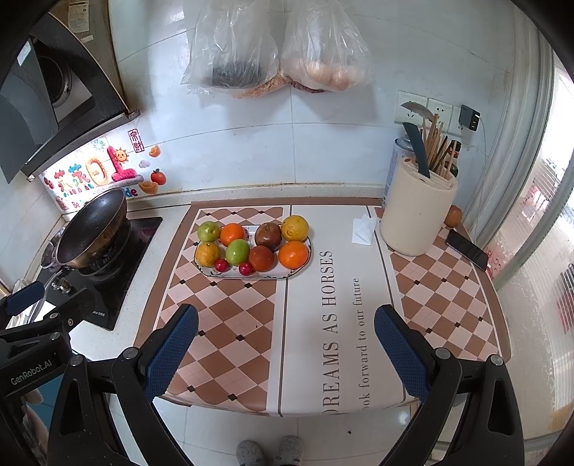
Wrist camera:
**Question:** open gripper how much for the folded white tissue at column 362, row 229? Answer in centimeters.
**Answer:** 5.8 cm

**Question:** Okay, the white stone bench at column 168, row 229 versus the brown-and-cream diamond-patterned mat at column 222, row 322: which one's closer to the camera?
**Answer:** the brown-and-cream diamond-patterned mat

